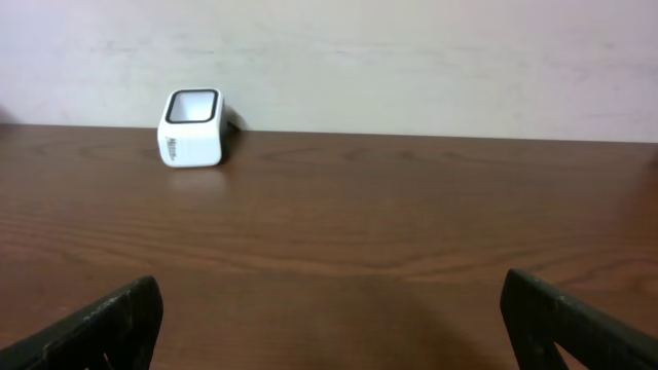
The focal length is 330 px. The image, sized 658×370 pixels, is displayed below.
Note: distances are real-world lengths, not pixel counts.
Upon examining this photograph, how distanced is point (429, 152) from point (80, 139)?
60.5cm

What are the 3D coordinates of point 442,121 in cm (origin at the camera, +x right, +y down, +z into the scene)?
(20.3, -10.8, 57.9)

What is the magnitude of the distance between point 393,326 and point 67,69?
2.196 ft

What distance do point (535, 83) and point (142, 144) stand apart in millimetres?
660

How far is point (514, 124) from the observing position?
22.55 inches

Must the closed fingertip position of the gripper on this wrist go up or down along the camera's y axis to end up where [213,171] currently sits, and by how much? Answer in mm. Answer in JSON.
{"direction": "up", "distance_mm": 53}

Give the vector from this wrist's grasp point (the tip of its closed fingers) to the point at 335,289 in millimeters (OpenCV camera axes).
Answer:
(9, 61, 208)

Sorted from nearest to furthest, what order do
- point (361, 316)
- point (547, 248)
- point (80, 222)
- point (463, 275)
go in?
point (361, 316), point (463, 275), point (547, 248), point (80, 222)

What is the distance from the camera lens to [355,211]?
40.3 centimetres

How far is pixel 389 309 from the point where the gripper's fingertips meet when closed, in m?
0.209

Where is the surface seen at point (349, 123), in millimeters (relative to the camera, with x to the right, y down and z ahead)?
(41, -106, 592)

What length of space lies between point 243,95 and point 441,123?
349mm

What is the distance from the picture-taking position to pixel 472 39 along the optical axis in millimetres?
506

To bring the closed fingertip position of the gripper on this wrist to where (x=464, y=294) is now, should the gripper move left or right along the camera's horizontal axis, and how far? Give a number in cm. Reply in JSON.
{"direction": "right", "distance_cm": 12.4}

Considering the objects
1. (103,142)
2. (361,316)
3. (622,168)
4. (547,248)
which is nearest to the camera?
(361,316)

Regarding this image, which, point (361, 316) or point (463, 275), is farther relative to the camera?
point (463, 275)

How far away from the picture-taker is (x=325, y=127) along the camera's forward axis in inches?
23.63

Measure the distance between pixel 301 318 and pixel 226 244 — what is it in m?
0.124

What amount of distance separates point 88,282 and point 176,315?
10.2 cm

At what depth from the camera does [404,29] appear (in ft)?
1.656

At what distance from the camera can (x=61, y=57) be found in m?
0.564

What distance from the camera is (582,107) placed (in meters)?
0.549

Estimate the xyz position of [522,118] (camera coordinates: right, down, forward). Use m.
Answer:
(0.336, -0.111, 0.566)

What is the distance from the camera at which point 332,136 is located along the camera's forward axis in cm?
59.5

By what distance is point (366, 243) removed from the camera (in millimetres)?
356

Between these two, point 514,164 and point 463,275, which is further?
point 514,164
